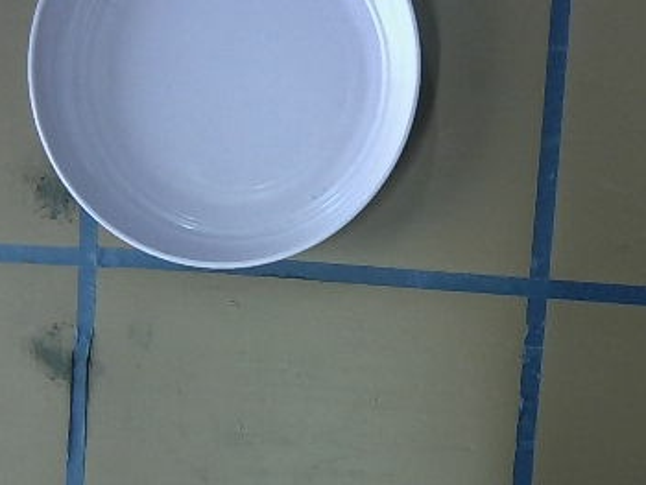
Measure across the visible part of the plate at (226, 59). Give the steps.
True span ≈ 19.8 cm
Opposite edges: (28, 65), (418, 65)
Span in pixels = 418 − 28 = 390 px
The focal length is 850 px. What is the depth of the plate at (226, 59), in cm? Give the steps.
Depth = focal length × true span / span in pixels = 850 × 19.8 / 390 = 43.2 cm
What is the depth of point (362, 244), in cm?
44.5
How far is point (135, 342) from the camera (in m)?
0.460
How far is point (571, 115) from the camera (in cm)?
43.2
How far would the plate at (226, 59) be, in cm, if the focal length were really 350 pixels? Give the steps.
Depth = focal length × true span / span in pixels = 350 × 19.8 / 390 = 17.8 cm
